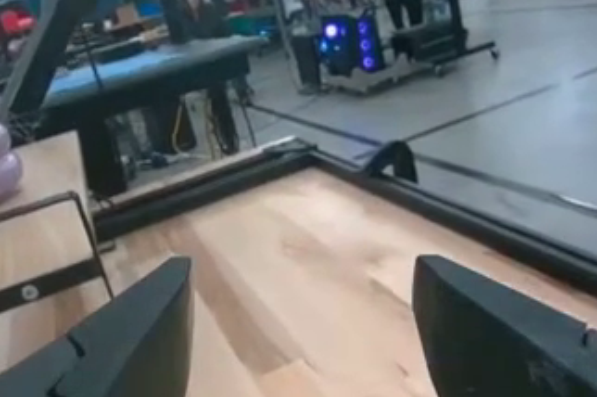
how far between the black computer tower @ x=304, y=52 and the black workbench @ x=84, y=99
167.5 inches

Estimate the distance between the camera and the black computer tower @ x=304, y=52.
202.5 inches

